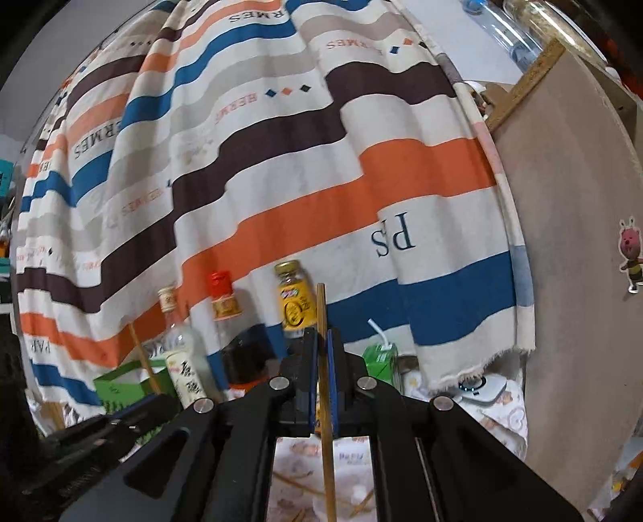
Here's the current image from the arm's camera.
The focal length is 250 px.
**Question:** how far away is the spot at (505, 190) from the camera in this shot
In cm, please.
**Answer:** 19.4 cm

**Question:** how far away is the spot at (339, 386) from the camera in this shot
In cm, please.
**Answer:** 7.8 cm

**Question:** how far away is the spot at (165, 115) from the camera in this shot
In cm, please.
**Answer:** 35.1 cm

